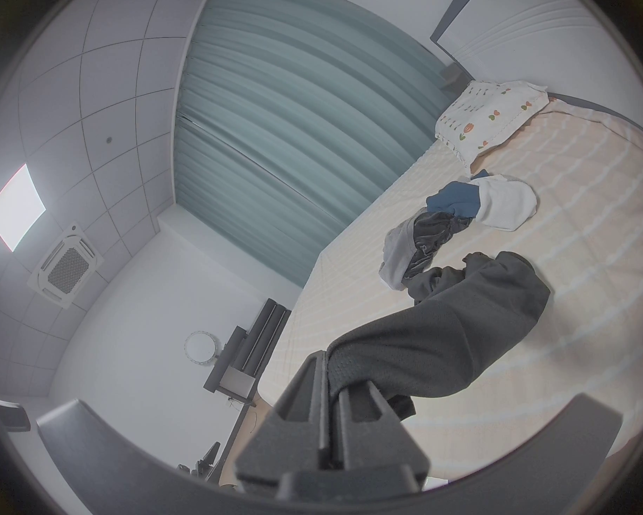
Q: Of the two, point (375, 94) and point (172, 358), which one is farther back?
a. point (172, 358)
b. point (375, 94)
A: a
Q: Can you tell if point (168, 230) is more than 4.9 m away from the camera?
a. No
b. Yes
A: a
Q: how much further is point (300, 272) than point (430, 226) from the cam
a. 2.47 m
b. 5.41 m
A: a
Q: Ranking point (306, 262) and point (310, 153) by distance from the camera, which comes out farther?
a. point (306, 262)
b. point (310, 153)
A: a
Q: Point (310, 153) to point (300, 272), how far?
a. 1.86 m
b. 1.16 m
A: a
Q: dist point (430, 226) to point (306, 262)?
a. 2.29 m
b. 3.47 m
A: a
